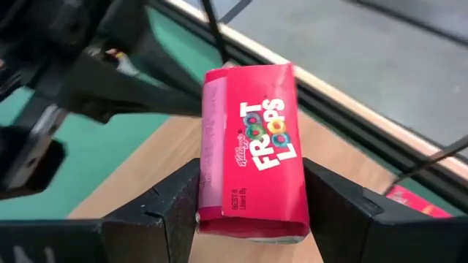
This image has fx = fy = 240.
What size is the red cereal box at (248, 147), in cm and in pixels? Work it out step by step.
Real size: about 7.3 cm
Opposite edges: (244, 67), (254, 239)
Size in the image = sqrt((254 - 244)^2 + (239 - 67)^2) = 172 px
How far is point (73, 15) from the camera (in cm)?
11.4
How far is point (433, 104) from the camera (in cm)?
104.5
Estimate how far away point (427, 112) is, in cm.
103.7
